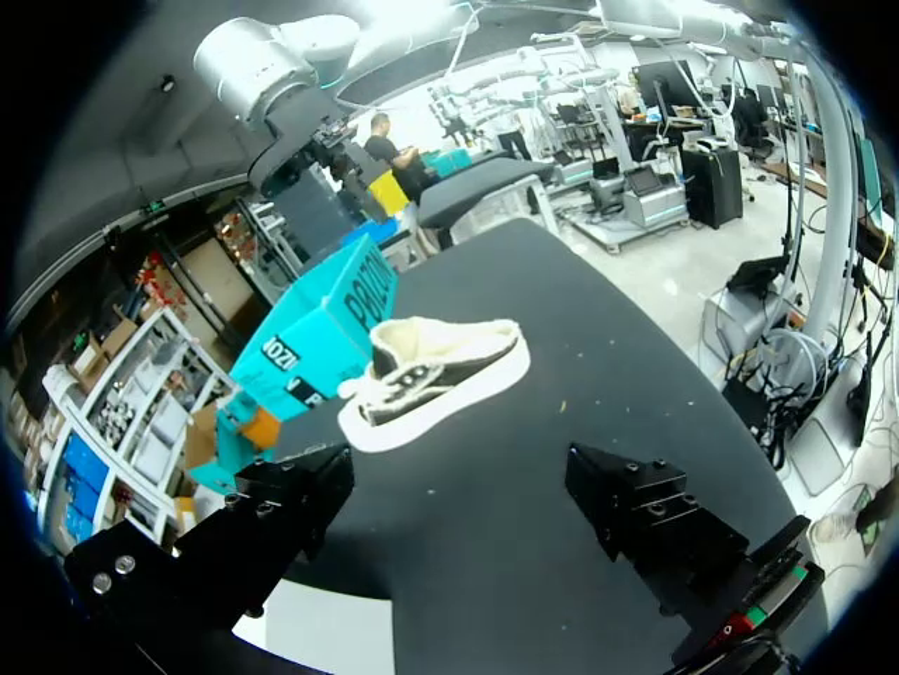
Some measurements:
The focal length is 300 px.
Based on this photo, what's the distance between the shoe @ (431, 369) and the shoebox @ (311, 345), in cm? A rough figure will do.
It's about 25 centimeters.
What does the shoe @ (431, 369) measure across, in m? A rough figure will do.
Something like 0.13 meters.
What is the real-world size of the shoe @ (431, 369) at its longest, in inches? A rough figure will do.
10 inches end to end.
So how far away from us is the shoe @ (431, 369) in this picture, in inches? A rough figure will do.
It's 12 inches away.
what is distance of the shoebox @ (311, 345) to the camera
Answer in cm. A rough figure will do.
It's about 44 centimeters away.
